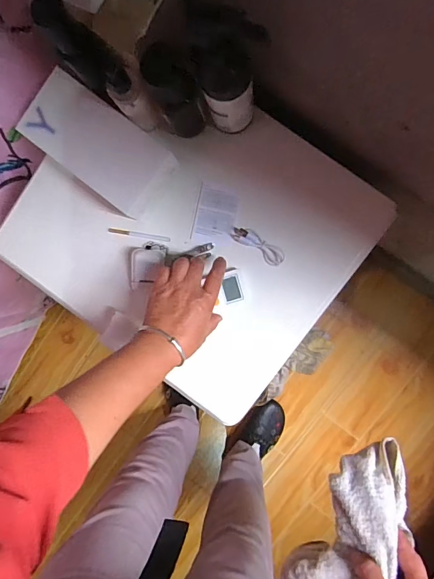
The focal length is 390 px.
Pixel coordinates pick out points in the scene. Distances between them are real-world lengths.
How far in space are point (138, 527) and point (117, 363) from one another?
0.330m

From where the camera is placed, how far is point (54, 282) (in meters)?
0.549

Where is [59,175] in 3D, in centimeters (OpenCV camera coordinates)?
(-22.1, -15.9, 54.1)

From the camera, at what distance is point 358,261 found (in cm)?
51.3

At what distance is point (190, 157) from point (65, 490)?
0.405m

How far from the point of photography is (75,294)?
1.804ft

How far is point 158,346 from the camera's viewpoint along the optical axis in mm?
403

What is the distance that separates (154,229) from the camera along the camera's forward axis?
53.5 centimetres

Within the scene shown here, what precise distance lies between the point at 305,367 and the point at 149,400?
429 mm

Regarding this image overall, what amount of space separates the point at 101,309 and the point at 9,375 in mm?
631

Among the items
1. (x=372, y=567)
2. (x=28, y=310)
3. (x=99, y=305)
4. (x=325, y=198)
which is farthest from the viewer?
(x=28, y=310)

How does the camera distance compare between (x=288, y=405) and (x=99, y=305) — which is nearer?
(x=99, y=305)

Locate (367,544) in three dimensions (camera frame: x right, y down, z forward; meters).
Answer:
(0.161, 0.273, 0.413)

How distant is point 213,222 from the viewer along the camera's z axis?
522 mm

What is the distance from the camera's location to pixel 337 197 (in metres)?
0.492

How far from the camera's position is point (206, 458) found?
3.475 ft

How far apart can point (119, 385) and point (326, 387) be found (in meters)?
0.773

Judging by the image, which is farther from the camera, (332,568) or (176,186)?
(176,186)

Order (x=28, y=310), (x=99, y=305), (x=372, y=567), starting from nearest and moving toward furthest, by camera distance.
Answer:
(x=372, y=567) < (x=99, y=305) < (x=28, y=310)

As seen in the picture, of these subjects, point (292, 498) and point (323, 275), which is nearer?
point (323, 275)

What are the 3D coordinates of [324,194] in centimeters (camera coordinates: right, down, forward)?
(14.0, -12.3, 50.1)

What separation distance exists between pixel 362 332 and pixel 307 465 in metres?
0.388

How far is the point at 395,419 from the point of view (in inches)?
38.95
